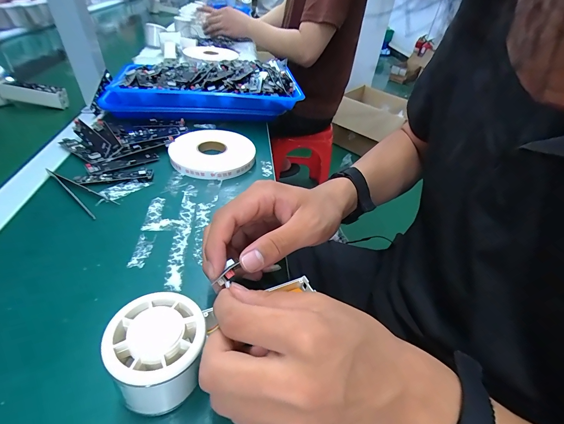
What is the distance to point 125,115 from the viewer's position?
1.608 ft

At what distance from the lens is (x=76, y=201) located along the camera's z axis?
33.6cm

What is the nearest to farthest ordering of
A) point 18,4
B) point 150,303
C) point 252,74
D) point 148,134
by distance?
point 150,303 → point 148,134 → point 252,74 → point 18,4

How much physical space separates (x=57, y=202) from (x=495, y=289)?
0.472 meters

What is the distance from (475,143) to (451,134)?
43mm

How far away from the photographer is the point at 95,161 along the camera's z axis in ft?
1.277

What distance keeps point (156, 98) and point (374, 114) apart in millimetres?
1936

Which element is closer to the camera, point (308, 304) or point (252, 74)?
point (308, 304)

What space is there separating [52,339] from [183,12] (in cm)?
127.5

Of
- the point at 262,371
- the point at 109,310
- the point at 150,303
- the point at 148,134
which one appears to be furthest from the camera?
the point at 148,134

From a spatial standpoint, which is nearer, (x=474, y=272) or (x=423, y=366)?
(x=423, y=366)

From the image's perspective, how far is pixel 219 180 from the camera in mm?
396

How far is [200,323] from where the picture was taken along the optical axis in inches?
7.10

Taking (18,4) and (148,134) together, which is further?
(18,4)

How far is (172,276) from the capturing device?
27.1 centimetres

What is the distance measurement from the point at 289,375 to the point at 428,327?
9.43 inches

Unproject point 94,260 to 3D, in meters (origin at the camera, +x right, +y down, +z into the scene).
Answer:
(-0.184, 0.047, 0.276)

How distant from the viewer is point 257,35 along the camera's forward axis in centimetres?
103.3

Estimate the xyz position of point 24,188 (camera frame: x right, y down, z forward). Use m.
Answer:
(-0.316, -0.029, 0.346)

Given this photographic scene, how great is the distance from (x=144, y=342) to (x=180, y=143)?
33.6 cm

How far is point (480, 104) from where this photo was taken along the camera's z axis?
0.244 m

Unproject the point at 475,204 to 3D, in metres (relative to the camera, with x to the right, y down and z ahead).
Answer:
(0.172, -0.006, 0.250)

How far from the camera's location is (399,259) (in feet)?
1.363
